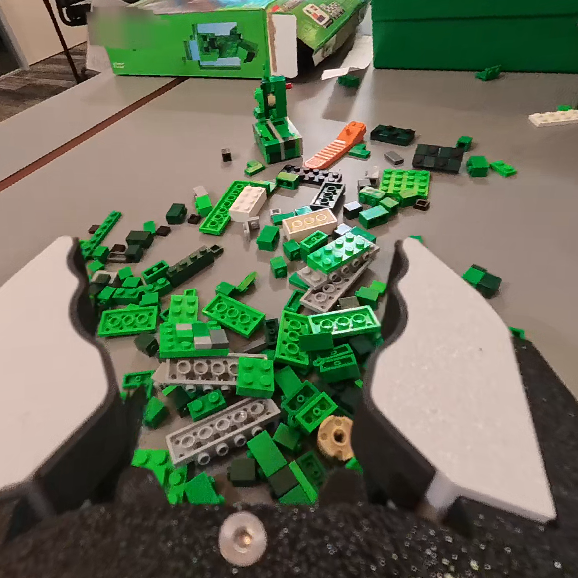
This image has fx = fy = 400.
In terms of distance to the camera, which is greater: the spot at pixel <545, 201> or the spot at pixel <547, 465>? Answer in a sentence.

Measured from the camera, the farther of the spot at pixel <545, 201> and the spot at pixel <547, 465> is the spot at pixel <545, 201>.

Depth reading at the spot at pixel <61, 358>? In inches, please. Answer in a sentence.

From the lens, the spot at pixel <61, 358> is about 3.0 in away.

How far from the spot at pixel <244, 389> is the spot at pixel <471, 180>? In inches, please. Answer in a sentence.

The Euclidean distance from the spot at pixel <471, 180> to the spot at pixel <244, 389> measures 8.9 in.

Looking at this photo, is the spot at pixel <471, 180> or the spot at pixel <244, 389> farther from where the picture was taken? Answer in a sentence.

Between the spot at pixel <471, 180> and the spot at pixel <244, 389>, the greater distance from the camera belongs to the spot at pixel <471, 180>.

